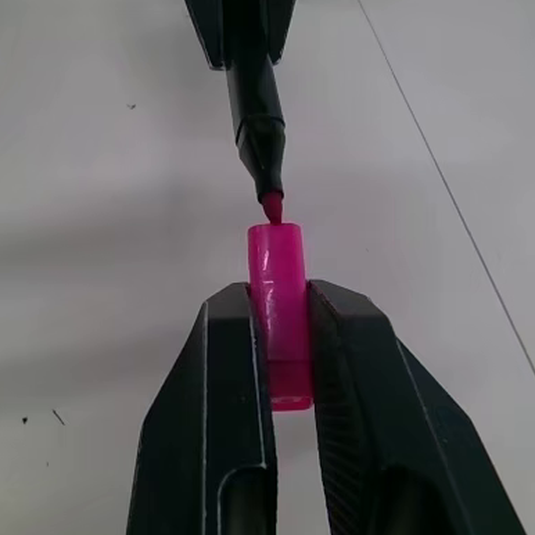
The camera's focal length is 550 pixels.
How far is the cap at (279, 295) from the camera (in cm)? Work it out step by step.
True size ≈ 3.4 cm
Edge pixels: (272, 224), (292, 410)
Apparent size = √((292 - 272)² + (410 - 224)²) = 187 px
Distance = focal length × true size / apparent size = 550 × 3.4 / 187 = 10.0 cm
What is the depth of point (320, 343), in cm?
8.3
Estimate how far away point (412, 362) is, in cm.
7.0
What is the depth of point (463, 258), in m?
0.242
